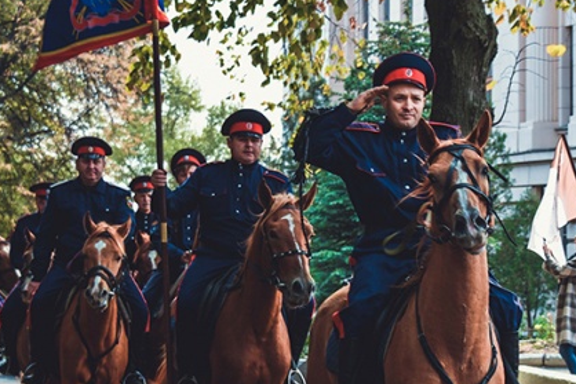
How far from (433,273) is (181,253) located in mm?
6671

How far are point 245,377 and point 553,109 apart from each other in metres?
33.9

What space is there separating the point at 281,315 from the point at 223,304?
1.32 ft

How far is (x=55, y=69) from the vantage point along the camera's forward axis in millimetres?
45041

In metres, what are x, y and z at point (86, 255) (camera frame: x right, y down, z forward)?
(-1.53, 0.49, 11.36)

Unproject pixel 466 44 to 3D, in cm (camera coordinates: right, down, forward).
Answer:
(159, -131, 1302)

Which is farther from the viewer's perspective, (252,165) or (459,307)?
(252,165)

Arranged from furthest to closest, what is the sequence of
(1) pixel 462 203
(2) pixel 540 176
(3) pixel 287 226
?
1. (2) pixel 540 176
2. (3) pixel 287 226
3. (1) pixel 462 203

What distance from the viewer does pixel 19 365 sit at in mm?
14355

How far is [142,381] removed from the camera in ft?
38.7

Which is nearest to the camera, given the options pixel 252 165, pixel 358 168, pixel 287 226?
pixel 358 168

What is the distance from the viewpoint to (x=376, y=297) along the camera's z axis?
7.31 metres

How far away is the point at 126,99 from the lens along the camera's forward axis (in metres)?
44.8

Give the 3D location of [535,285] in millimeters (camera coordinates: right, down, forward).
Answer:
(5926, 2244, 34794)

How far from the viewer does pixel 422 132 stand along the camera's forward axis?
22.3 feet

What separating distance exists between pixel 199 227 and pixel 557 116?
3281 centimetres

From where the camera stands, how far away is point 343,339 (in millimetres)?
7404

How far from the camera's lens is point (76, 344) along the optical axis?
11.6 metres

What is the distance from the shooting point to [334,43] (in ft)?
56.8

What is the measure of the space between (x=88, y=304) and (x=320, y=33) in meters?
5.09

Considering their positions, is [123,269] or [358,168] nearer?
[358,168]

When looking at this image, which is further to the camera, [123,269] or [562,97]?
[562,97]

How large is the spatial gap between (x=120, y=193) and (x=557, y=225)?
993cm
